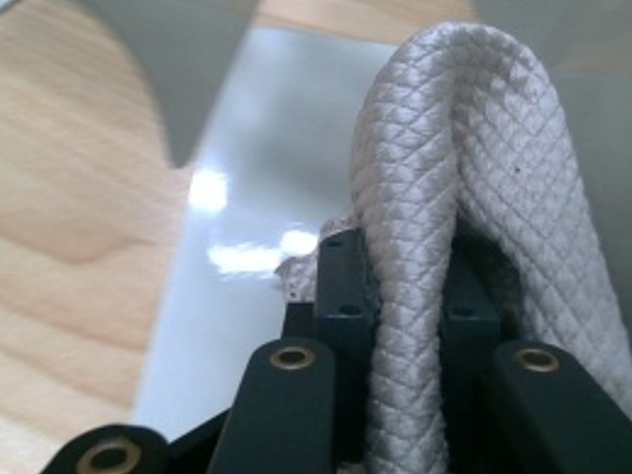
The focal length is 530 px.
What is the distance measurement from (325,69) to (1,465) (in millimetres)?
122

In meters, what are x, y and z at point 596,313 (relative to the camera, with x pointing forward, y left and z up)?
(0.086, -0.047, -0.013)

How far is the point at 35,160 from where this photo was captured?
13.8cm

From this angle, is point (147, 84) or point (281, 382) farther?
point (147, 84)

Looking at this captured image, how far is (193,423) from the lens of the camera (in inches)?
4.31

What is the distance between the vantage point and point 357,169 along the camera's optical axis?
0.317 feet

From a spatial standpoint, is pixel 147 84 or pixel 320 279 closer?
pixel 320 279

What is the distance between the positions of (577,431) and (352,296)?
0.119ft

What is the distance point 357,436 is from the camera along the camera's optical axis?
80 millimetres

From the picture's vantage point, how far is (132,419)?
0.110 meters

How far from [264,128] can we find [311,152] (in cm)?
1.4

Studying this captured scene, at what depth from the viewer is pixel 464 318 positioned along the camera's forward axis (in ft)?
0.250

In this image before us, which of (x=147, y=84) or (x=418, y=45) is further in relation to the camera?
(x=147, y=84)

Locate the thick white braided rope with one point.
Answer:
(459, 160)

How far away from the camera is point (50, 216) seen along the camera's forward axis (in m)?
0.131

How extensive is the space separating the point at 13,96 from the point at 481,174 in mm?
126

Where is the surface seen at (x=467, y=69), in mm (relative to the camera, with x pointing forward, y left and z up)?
(91, -26, 29)

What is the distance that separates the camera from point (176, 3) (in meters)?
0.163
